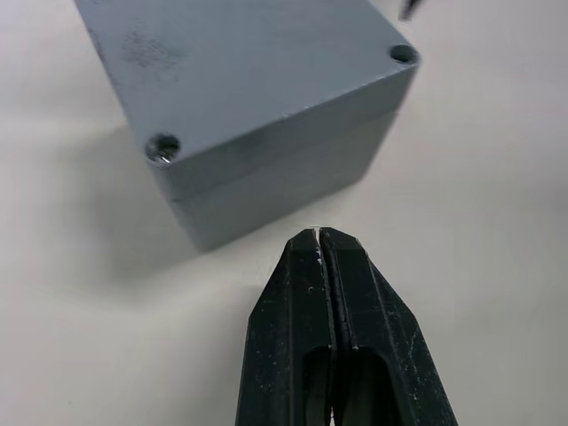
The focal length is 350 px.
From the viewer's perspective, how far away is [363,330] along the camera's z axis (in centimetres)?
5.8

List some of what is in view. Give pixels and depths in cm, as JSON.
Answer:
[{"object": "lid", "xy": [248, 62], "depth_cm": 9.7}]

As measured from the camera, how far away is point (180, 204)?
0.333 ft

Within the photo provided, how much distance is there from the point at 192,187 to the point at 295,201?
0.046m

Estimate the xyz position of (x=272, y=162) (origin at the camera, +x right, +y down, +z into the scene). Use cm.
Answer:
(-0.3, -1.4, 10.5)

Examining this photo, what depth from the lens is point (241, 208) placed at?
0.118 meters

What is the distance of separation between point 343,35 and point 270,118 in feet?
0.125

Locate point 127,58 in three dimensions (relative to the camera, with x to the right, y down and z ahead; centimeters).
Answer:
(-4.4, -4.3, 9.7)

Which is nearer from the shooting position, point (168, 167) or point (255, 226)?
point (168, 167)

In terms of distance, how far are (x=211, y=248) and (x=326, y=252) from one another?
66mm

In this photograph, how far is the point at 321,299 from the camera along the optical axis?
0.065 metres

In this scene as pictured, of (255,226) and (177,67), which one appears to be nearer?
(177,67)

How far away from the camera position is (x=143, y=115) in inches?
3.49

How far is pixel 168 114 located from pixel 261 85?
0.025 m

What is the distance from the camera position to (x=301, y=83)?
0.305 ft

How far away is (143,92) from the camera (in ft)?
0.301

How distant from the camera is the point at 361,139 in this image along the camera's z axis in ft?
0.399
